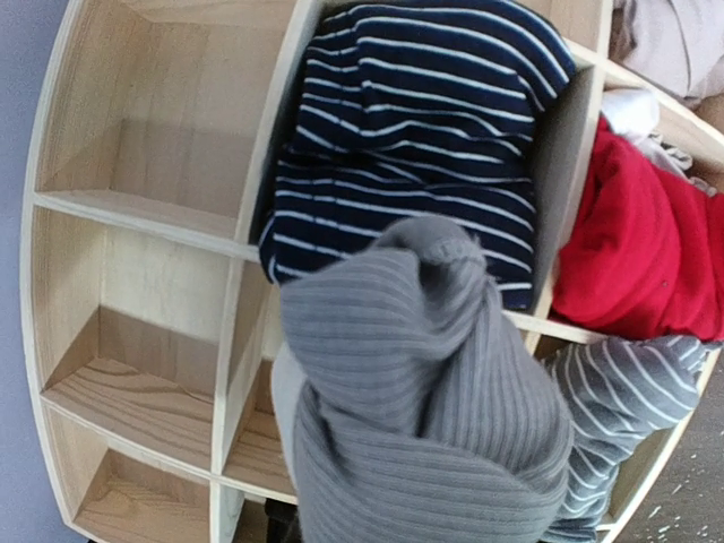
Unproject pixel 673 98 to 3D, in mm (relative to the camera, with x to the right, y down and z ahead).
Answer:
(101, -62, 90)

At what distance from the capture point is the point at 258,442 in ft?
0.471

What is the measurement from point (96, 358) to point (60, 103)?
0.124m

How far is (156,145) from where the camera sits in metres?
0.139

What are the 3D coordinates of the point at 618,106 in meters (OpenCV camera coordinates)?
(0.075, -0.053, 0.091)

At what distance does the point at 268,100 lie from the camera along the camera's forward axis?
9.2 cm

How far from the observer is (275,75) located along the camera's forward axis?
0.091 metres

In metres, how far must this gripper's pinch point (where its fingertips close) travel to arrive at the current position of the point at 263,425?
0.080

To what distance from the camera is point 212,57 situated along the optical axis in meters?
0.131

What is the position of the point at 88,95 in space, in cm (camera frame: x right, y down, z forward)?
(-11.0, -7.3, 10.7)

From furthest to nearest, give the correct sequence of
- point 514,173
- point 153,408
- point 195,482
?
1. point 195,482
2. point 153,408
3. point 514,173

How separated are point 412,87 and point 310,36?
36 mm

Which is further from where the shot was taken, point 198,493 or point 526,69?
point 198,493

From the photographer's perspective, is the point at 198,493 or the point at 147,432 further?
the point at 198,493

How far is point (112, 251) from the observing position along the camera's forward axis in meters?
0.148

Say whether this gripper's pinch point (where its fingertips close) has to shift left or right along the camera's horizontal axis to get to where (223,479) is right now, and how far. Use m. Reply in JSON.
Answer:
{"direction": "left", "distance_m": 0.055}

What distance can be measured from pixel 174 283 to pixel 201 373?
4.4 centimetres

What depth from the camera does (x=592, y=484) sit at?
102 mm

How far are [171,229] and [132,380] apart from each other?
0.098 metres

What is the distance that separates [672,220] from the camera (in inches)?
3.55

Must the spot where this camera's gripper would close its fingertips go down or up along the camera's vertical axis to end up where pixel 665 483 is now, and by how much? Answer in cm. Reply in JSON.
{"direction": "down", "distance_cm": 8.5}

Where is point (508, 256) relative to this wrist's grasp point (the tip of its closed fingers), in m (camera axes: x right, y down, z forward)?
(0.037, -0.060, 0.008)

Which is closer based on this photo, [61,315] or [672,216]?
[672,216]

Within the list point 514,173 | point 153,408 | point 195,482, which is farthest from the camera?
point 195,482

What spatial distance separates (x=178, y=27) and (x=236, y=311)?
130mm

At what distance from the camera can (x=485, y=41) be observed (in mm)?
83

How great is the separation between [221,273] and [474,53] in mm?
125
